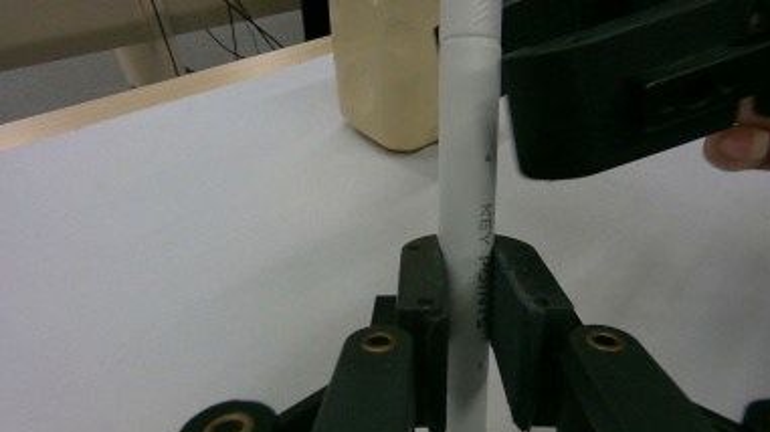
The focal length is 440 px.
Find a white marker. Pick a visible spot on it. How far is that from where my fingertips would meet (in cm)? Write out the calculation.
Where the fingertips would meet: at (465, 271), depth ≈ 11.4 cm
White marker: at (467, 202), depth ≈ 8.4 cm
Ahead = object depth − fingertip depth = 8.4 − 11.4 = -3.0 cm
Right of the fingertips ≈ -0.2 cm
Down from the fingertips ≈ -1.5 cm
Distance = √(ahead² + right² + down²) = √((-3.0)² + (-0.2)² + (-1.5)²) = 3.4 cm
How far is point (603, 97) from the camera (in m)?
0.073
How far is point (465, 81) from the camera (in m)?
0.079
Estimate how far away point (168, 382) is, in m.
0.186
